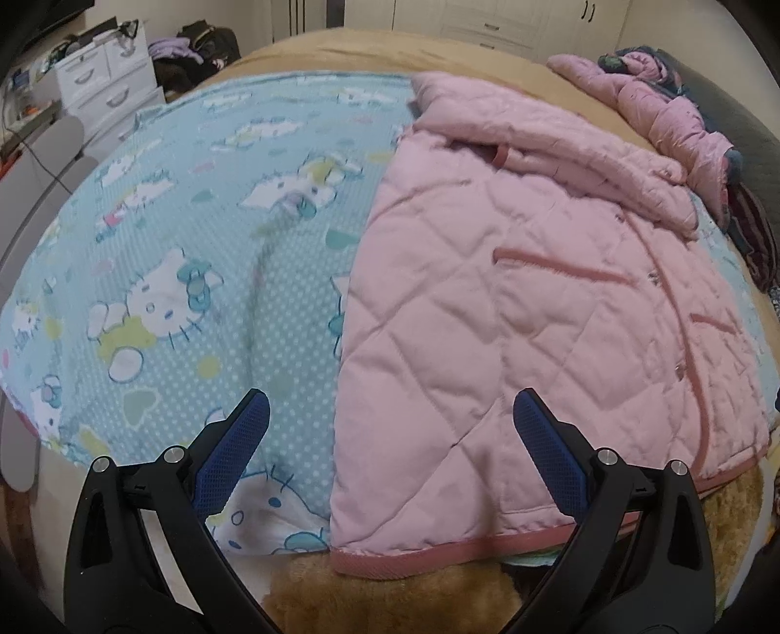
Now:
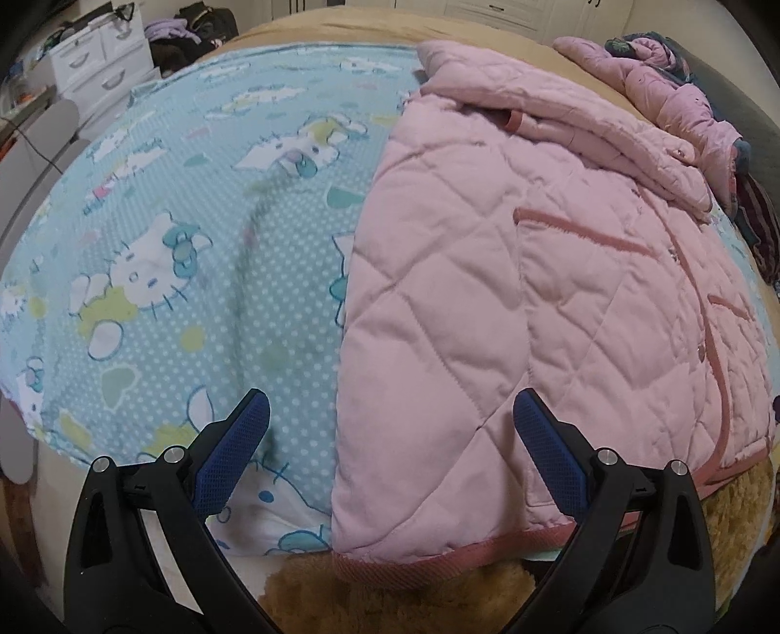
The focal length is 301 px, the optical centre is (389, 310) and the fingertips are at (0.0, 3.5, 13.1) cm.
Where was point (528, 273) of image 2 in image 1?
[503, 309]
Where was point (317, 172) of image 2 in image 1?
[316, 213]
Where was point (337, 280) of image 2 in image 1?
[334, 317]
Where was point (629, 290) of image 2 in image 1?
[601, 319]
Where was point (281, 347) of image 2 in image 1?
[286, 376]
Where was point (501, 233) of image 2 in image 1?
[480, 273]
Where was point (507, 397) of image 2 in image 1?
[481, 418]
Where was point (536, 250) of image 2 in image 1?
[511, 288]
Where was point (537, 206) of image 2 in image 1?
[515, 245]
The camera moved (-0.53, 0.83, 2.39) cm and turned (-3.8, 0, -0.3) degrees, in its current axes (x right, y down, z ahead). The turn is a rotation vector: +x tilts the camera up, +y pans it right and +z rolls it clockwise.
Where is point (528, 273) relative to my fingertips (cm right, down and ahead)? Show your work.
Same point in image 1: (503, 309)
Lens distortion: too large to triangulate
Depth by eye ≈ 14.3 cm
Right of the camera ≈ 7.2 cm
Down from the camera ≈ -1.9 cm
From the fingertips = (right, down, depth) - fingertips = (7.2, -1.9, 14.3) - (0.0, 3.5, 13.1) = (7.2, -5.4, 1.2) cm
Between the fingers? no
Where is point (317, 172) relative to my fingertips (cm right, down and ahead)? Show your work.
Same point in image 1: (316, 213)
Lens distortion: too large to triangulate
Depth by eye ≈ 20.2 cm
Right of the camera ≈ -5.3 cm
Down from the camera ≈ -10.3 cm
From the fingertips = (right, down, depth) - fingertips = (-5.3, -10.3, 20.2) - (0.0, 3.5, 13.1) = (-5.3, -13.8, 7.1) cm
Between the fingers? no
